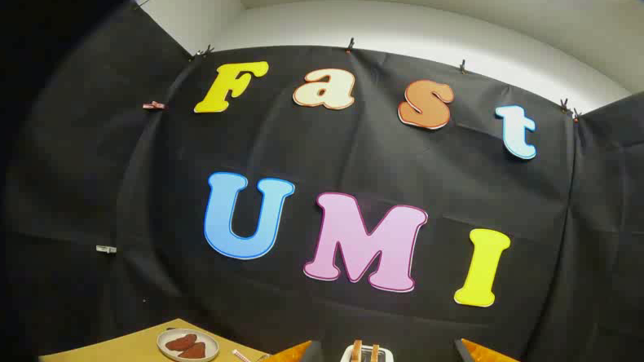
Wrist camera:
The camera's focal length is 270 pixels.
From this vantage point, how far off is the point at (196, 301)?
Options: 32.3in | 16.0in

32.3in

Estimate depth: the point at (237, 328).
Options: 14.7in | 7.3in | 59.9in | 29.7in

29.7in

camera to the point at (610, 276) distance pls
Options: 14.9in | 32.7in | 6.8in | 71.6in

14.9in

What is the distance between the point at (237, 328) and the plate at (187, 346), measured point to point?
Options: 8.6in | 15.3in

8.6in

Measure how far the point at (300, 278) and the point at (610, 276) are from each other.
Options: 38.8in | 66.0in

38.8in

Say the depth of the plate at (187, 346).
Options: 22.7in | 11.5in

22.7in

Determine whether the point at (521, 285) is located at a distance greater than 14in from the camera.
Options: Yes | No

Yes

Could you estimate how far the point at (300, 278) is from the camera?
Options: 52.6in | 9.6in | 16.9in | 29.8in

29.8in

